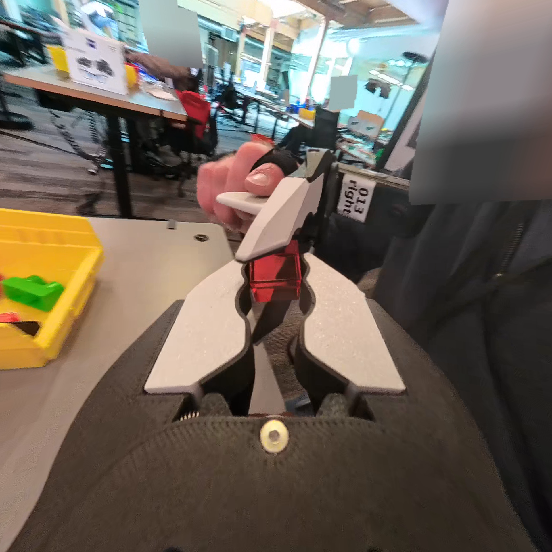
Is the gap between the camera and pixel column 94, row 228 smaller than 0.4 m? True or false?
false
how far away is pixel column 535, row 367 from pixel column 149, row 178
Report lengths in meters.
roughly 2.851 m
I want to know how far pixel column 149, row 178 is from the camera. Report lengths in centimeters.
roughly 236.3 cm
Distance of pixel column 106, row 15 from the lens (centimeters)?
roughly 233.0 cm
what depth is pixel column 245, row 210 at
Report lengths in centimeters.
roughly 13.3 cm
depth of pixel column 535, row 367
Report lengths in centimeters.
roughly 18.6 cm
